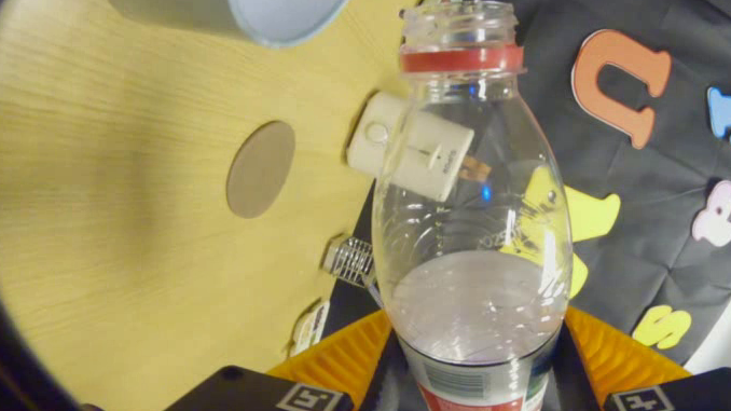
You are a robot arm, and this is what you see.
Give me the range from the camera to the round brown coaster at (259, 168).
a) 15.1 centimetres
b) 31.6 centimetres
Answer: b
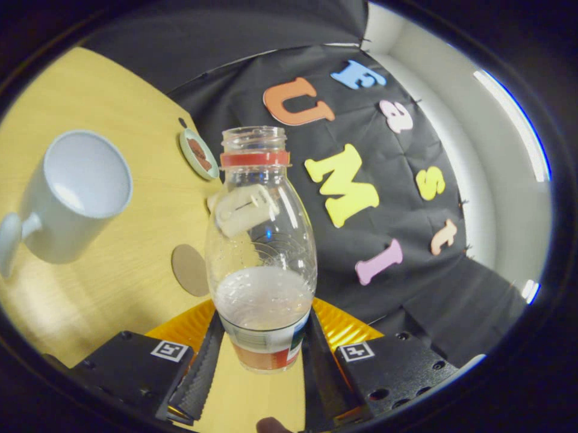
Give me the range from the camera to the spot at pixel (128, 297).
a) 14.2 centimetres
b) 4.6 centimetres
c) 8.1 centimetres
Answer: a
